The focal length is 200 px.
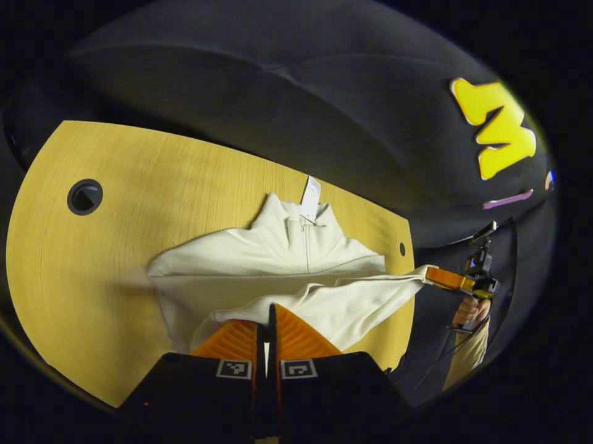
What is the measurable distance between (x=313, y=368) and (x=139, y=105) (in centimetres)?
39.0

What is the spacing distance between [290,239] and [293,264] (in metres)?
0.05

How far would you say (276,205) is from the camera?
32.2 centimetres

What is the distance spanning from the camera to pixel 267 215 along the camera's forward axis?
302mm

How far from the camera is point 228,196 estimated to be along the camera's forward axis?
285mm

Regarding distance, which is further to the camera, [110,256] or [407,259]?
[407,259]

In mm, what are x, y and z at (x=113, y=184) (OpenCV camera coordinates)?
(-244, -63, 177)

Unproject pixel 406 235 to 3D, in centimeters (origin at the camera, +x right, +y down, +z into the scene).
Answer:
(42.6, 5.7, 67.9)

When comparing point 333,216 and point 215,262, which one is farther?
point 333,216

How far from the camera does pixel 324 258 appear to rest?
35.6cm

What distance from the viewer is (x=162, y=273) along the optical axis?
0.19m

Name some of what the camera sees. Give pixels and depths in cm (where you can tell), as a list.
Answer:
- cream garment [272,271]: 28.3 cm
- wooden table [81,258]

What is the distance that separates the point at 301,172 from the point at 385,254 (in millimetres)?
355

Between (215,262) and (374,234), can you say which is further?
(374,234)

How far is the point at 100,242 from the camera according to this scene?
15.0 centimetres

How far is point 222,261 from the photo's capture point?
0.24 metres

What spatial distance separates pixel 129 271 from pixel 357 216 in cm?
48.2

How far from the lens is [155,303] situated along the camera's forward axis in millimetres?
178
